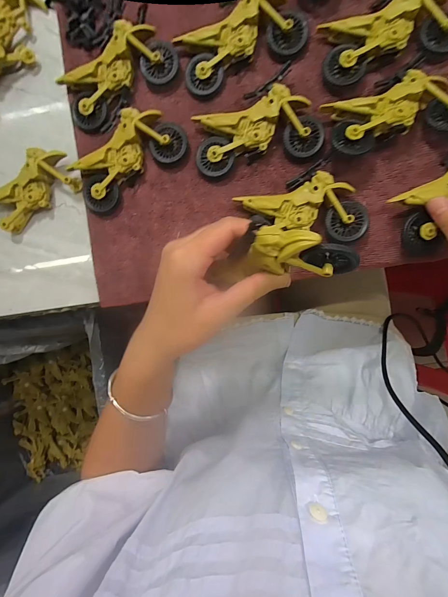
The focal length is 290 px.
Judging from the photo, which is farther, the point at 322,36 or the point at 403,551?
the point at 322,36

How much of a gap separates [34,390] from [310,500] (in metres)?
0.768

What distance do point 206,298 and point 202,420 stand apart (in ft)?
0.836

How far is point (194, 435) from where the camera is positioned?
0.376 metres

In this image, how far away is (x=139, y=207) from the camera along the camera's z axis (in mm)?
292

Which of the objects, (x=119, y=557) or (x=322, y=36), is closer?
(x=119, y=557)

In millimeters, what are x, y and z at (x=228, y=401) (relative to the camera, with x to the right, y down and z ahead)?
(6, 141, 392)

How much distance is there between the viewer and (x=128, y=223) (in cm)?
29.3

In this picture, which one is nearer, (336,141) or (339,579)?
(339,579)

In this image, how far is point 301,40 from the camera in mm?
263

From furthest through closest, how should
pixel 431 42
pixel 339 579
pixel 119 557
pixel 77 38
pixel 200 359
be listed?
pixel 200 359 > pixel 77 38 > pixel 431 42 > pixel 119 557 > pixel 339 579

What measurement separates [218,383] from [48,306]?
0.788 ft

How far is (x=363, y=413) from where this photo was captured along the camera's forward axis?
0.345 metres

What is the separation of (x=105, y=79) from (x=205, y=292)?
0.241 metres

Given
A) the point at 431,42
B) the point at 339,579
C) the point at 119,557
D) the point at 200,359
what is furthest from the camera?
the point at 200,359

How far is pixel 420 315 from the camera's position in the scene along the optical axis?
0.613 metres

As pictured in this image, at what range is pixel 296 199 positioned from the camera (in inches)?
10.26

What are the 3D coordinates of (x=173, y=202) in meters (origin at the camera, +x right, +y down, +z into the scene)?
(-0.051, -0.096, 0.289)

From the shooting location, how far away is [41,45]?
11.89 inches

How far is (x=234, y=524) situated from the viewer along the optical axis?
0.180 m

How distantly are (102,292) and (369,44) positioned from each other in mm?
336

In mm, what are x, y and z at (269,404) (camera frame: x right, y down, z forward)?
(55, 127, 343)

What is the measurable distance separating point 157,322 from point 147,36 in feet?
0.894
